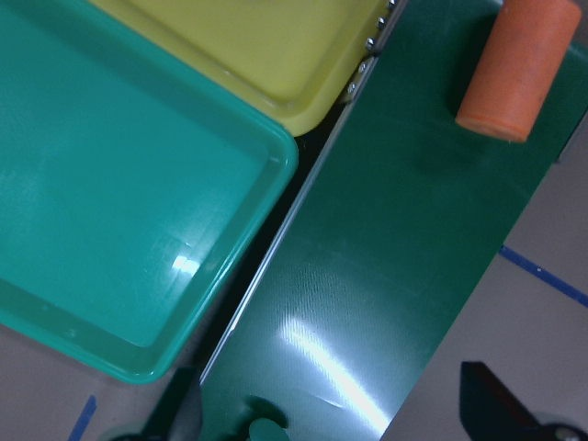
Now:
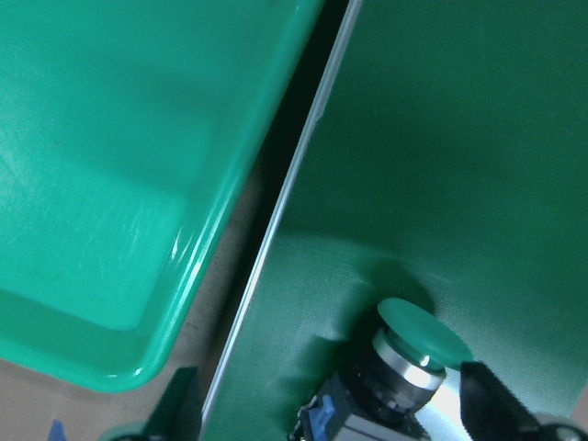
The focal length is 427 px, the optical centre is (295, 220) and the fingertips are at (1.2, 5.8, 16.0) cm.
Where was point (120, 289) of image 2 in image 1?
[145, 323]
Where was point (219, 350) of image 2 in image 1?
[200, 365]
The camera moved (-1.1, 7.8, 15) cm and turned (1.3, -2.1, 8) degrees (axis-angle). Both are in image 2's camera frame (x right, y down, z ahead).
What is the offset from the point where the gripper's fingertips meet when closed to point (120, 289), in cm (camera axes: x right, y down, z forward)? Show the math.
Same point in image 1: (145, 323)
Lens distortion: small
With the camera's turn undone = (145, 323) rotated by (-1.3, 2.1, -8) degrees = (178, 351)
Shift in y = 351 − 289 = 62 px
Pixels from centre = 351 − 220 = 131 px
Depth = (focal length × move down − pixels from centre × move ahead) ÷ shift = (427 × 7.8 − 131 × 15) ÷ 62 = (3330.6 − 1965) ÷ 62 = 1365.6 ÷ 62 = 22.0 cm
Right of the camera = (x − centre x) × depth ÷ focal length = (120 − 295) × 22.0 ÷ 427 = -9.0 cm
Down from the camera = (y − centre y) × depth ÷ focal length = (289 − 220) × 22.0 ÷ 427 = 3.6 cm
Offset = (right, down, depth) − fingertips = (-9.0, 3.6, 22.0) − (1.2, 5.8, 16.0) = (-10.2, -2.2, 6.0) cm
If I closed now, would that point be between the fingertips? no
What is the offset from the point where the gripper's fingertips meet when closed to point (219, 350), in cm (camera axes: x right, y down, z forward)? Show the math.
Same point in image 1: (200, 365)
Lens distortion: small
With the camera's turn undone = (200, 365) rotated by (-1.3, 2.1, -8) degrees = (237, 386)
Shift in y = 386 − 350 = 36 px
Pixels from centre = 386 − 220 = 166 px
Depth = (focal length × move down − pixels from centre × move ahead) ÷ shift = (427 × 7.8 − 166 × 15) ÷ 36 = (3330.6 − 2490) ÷ 36 = 840.6 ÷ 36 = 23.4 cm
Right of the camera = (x − centre x) × depth ÷ focal length = (219 − 295) × 23.4 ÷ 427 = -4.2 cm
Down from the camera = (y − centre y) × depth ÷ focal length = (350 − 220) × 23.4 ÷ 427 = 7.1 cm
Offset = (right, down, depth) − fingertips = (-4.2, 7.1, 23.4) − (1.2, 5.8, 16.0) = (-5.4, 1.3, 7.4) cm
If I closed now, would that point be between the fingertips? no
